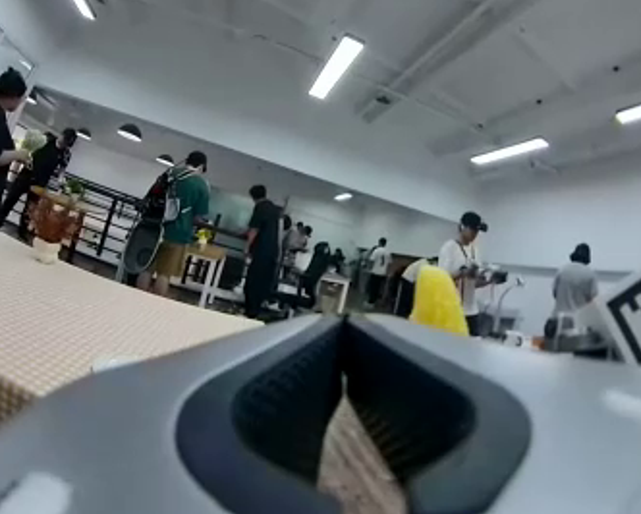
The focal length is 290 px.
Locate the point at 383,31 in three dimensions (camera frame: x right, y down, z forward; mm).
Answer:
(696, -2422, 2501)

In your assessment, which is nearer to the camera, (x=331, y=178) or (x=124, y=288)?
(x=124, y=288)

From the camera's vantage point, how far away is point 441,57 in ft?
8.375

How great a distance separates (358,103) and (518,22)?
262.9 centimetres

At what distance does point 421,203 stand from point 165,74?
456.7cm

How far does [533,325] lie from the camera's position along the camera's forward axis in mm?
3947

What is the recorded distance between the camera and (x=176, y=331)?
862 mm

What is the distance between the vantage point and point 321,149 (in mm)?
4169

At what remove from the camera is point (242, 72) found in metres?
3.609

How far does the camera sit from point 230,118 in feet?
12.161

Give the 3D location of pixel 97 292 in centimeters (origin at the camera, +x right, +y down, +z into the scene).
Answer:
(-72.9, 15.7, 87.0)

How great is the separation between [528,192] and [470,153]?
1195 millimetres

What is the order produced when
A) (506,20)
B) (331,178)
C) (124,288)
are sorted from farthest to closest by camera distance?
(331,178) > (506,20) > (124,288)

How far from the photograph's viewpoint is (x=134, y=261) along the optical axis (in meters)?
2.224

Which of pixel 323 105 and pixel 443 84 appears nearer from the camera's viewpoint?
pixel 443 84

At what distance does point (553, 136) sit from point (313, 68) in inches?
142.07

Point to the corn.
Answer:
(437, 302)

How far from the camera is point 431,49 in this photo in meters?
2.371
